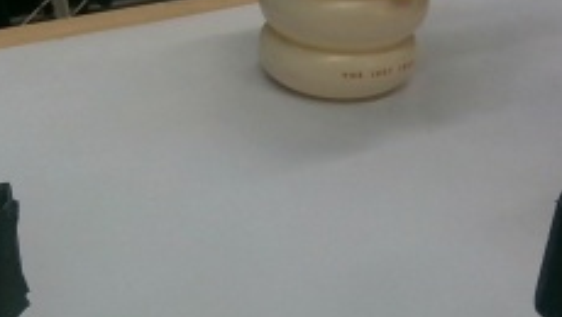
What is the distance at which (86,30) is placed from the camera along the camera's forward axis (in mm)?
465

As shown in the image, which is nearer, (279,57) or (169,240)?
(169,240)

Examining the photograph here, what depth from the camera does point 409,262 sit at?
0.745 ft

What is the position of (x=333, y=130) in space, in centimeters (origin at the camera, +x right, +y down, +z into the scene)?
(2.9, -1.6, 31.0)

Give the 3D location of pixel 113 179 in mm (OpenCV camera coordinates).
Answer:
(-85, 10, 262)

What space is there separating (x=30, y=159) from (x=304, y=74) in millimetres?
165

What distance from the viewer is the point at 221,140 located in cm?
29.5

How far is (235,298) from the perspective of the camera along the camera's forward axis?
205 mm

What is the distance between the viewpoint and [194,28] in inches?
16.89

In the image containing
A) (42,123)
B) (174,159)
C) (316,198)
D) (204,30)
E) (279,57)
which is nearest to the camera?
(316,198)

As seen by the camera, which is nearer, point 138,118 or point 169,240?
point 169,240

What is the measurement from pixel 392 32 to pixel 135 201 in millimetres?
174

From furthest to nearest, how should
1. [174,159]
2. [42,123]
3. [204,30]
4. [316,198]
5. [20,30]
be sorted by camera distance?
1. [20,30]
2. [204,30]
3. [42,123]
4. [174,159]
5. [316,198]

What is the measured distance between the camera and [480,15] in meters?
0.467

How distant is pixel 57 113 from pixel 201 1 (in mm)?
257

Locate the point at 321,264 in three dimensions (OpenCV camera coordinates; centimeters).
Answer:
(1.6, 4.5, 22.2)

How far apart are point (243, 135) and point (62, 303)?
0.140m

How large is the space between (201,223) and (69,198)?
6.7cm

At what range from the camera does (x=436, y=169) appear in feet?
0.929

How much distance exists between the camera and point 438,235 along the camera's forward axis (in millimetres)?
241

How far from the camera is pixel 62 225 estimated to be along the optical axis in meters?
0.232

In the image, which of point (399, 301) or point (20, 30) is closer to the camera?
point (399, 301)

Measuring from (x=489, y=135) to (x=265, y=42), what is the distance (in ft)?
0.477
